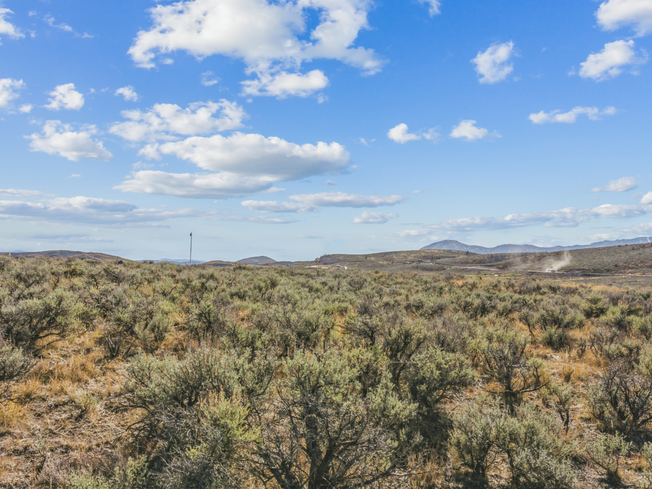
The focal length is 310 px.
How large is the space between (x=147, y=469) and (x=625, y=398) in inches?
303

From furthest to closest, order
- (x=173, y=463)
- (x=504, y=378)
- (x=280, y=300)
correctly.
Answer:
(x=280, y=300), (x=504, y=378), (x=173, y=463)

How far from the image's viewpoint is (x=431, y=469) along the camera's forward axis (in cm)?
440

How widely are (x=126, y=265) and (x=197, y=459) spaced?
2477 cm

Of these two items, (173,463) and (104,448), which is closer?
(173,463)

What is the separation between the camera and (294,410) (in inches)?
158

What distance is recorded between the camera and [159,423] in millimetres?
4286

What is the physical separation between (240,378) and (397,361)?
325 cm

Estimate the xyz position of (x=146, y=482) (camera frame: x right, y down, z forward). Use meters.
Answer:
(-1.99, 2.65, 3.36)

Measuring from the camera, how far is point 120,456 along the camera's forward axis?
3881 millimetres

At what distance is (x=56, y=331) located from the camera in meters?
8.37

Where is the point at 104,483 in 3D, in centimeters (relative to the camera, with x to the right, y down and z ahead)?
(-225, 244, 306)

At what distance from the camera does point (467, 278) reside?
3319 cm

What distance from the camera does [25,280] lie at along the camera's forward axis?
12.1 m

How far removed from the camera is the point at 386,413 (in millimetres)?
4491

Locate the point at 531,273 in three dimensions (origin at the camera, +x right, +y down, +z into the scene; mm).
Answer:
(36693, 5378, 56150)

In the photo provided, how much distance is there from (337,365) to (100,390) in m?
4.81

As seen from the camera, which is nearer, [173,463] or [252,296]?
[173,463]

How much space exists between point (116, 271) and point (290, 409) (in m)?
15.7

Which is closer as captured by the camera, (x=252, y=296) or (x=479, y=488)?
(x=479, y=488)

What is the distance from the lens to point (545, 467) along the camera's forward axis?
12.6 ft

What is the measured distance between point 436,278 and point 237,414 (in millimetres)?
27439

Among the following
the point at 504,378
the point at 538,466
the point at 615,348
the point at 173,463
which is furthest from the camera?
the point at 615,348
